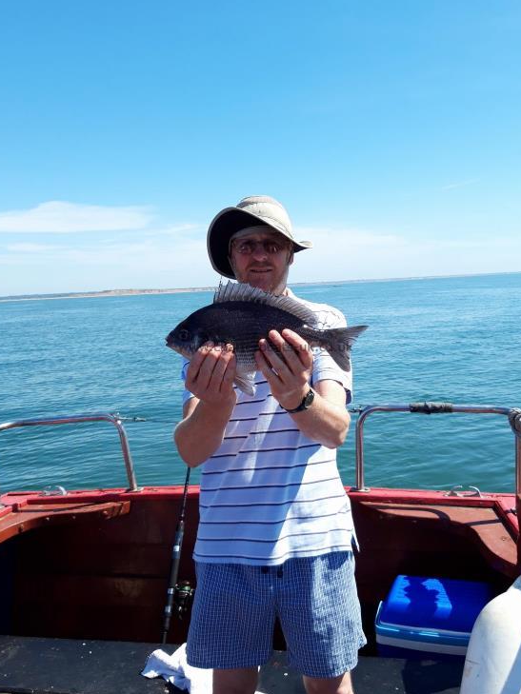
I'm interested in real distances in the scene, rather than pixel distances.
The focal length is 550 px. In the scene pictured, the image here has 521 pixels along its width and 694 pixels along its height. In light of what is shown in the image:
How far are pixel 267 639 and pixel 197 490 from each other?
2.48m

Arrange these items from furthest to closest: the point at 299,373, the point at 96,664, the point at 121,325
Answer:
the point at 121,325 > the point at 96,664 > the point at 299,373

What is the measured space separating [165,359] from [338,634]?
3802 cm

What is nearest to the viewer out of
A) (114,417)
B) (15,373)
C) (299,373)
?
(299,373)

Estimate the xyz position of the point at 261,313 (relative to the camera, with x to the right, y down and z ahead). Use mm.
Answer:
(5, -166, 2762)

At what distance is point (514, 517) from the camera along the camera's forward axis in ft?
14.4

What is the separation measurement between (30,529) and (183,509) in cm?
163

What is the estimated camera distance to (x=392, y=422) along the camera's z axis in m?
19.4

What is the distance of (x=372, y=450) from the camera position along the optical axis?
1644 cm

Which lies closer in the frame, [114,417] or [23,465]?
[114,417]

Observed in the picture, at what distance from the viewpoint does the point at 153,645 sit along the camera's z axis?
3.69m

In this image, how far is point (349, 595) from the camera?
2.57 meters

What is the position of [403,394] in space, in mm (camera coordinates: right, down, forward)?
(6018, 2012, 23119)

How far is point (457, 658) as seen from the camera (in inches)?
149

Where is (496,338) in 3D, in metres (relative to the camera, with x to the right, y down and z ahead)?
(16.80, -0.60, 38.96)

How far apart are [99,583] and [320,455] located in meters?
3.62

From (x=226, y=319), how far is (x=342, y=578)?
1359mm

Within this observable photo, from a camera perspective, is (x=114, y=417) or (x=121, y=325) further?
(x=121, y=325)

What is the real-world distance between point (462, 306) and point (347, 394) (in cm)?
7440

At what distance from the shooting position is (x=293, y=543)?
244cm

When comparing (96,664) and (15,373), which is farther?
(15,373)

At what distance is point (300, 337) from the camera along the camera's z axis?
257 centimetres

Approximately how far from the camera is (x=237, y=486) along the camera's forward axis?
2528 mm
